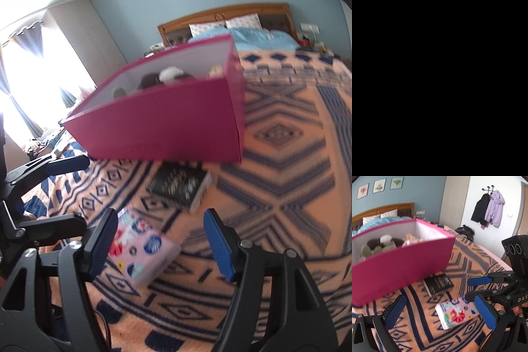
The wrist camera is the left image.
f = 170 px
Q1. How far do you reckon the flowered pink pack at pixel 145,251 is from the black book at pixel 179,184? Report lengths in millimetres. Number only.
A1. 77

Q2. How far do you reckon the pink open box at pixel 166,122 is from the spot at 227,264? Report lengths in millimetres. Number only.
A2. 142

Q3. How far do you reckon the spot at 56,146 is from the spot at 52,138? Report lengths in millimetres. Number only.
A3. 1690

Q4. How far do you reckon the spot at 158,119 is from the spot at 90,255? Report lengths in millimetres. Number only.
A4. 143

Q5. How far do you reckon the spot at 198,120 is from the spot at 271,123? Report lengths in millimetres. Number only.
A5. 125

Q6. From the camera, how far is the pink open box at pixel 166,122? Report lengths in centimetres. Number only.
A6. 16.7

